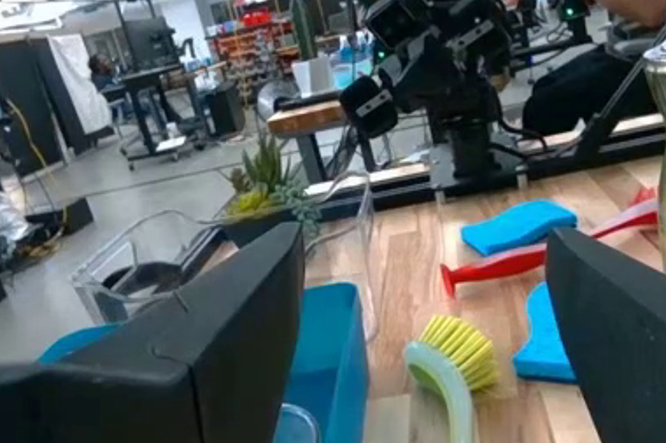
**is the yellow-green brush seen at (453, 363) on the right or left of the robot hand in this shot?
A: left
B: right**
B: right

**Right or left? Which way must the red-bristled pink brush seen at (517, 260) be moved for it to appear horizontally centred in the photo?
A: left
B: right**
A: left

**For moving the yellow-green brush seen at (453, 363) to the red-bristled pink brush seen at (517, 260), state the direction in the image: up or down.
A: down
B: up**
B: up

